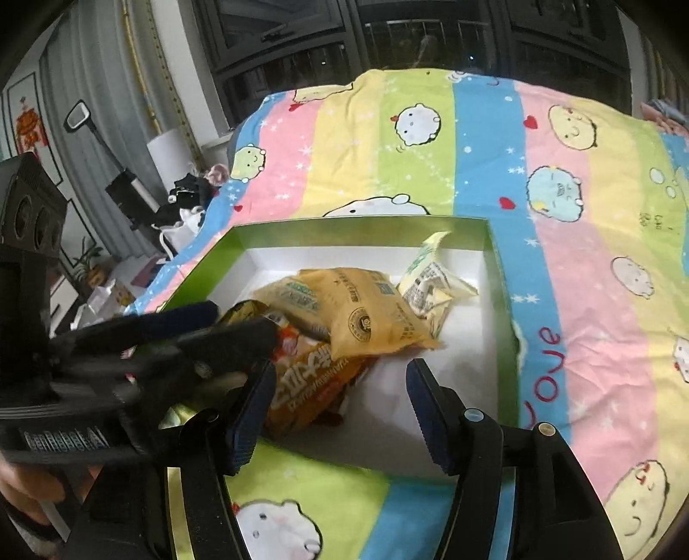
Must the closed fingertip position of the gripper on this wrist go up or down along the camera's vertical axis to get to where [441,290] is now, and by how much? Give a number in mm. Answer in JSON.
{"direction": "up", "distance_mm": 40}

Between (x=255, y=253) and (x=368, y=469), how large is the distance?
0.257 metres

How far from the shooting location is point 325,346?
0.163 metres

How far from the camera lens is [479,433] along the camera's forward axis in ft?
0.206

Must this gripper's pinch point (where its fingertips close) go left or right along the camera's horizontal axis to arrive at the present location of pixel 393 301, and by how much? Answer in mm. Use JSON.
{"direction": "right", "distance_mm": 35}

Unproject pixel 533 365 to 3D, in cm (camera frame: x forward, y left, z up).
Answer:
(16.5, -15.1, -5.6)

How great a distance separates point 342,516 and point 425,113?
1.617 feet

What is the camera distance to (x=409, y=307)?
19.1 cm

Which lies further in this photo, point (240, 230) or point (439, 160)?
point (439, 160)

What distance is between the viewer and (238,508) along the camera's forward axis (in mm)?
136

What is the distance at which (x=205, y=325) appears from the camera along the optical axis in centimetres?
15.6

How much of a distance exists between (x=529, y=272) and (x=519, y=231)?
0.083m

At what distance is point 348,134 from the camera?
0.383 meters

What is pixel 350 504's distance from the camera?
0.430ft

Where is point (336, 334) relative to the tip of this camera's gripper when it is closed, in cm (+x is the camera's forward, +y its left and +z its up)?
(3.5, 0.5, 1.2)

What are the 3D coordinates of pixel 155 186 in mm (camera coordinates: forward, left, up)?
(1071, 994, 578)

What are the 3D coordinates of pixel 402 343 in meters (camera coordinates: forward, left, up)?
(0.175, -0.041, -0.033)

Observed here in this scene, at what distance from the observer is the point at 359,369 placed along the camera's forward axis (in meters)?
0.178

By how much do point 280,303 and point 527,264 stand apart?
25.7 centimetres

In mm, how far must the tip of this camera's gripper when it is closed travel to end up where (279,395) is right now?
41

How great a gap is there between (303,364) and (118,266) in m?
2.311

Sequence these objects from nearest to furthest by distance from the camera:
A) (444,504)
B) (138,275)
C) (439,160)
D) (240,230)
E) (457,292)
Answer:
(444,504)
(457,292)
(240,230)
(439,160)
(138,275)

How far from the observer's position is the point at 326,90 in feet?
1.351

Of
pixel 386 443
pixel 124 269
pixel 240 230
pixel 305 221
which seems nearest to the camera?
pixel 386 443

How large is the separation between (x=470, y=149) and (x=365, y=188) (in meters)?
0.182

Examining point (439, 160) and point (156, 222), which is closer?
point (439, 160)

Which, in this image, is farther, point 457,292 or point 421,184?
point 421,184
